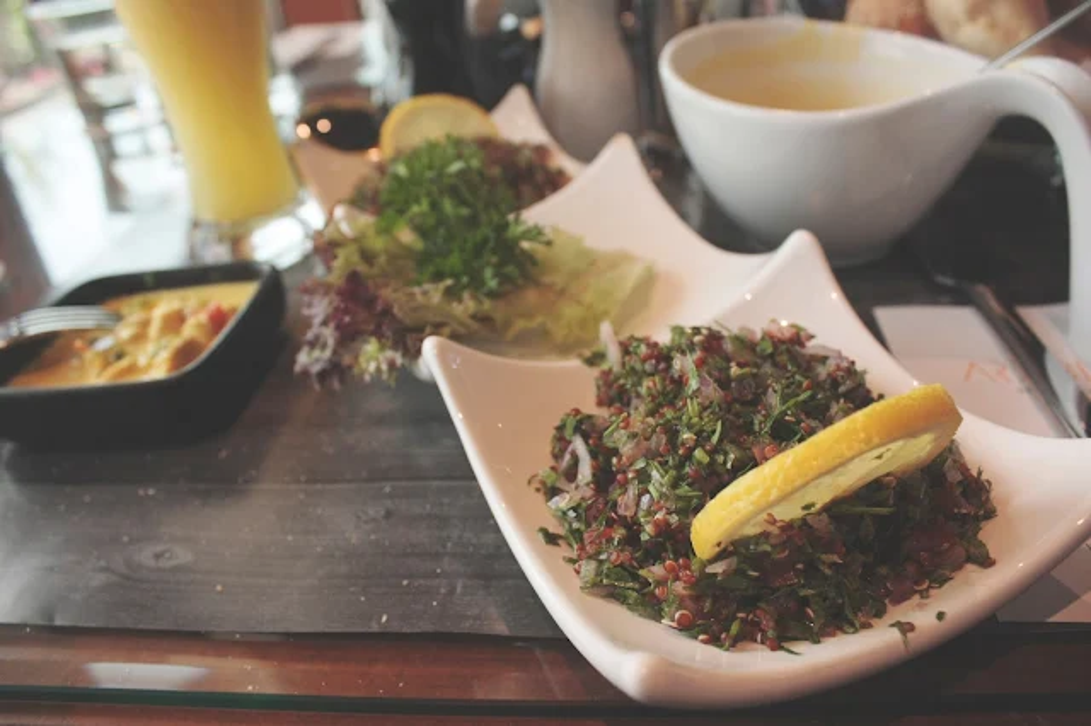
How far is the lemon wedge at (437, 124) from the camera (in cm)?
59.8
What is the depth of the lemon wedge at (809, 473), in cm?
28.5
